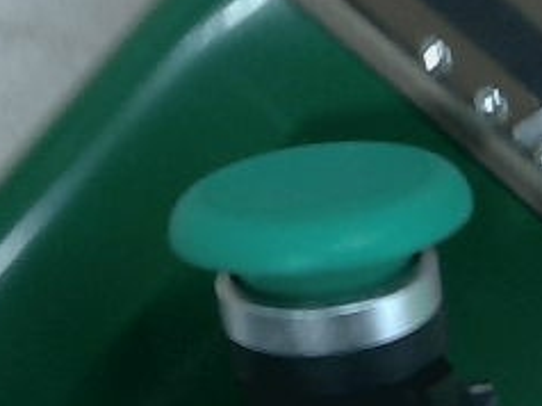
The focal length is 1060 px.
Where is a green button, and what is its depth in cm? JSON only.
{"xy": [319, 222], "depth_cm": 14.3}
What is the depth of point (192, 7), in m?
0.180
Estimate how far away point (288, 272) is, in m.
0.142
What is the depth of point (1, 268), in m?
0.190
